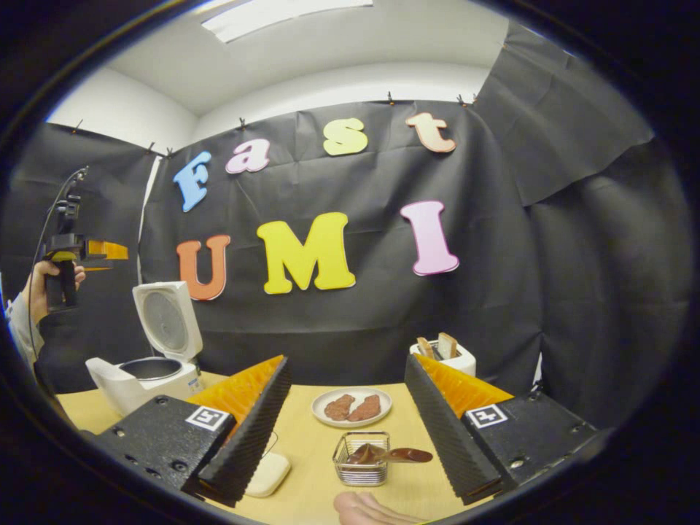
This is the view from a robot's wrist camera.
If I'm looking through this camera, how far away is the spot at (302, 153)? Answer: 932 mm.
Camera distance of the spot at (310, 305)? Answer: 844 mm.
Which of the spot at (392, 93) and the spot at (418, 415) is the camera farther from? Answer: The spot at (392, 93).
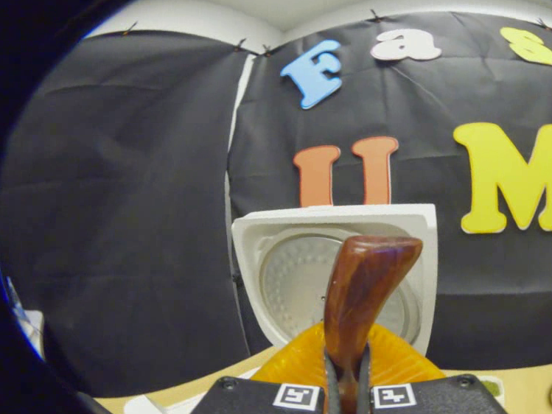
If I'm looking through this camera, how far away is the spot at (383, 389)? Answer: 53 mm.
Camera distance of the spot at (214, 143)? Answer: 831 mm.
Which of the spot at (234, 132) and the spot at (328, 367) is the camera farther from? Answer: The spot at (234, 132).
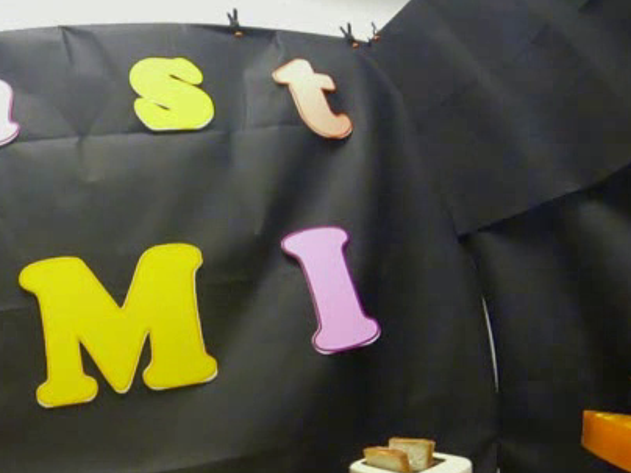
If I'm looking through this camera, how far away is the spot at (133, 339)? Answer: 794 mm.
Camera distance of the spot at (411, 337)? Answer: 1018 mm.
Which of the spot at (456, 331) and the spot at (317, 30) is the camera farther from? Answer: The spot at (317, 30).
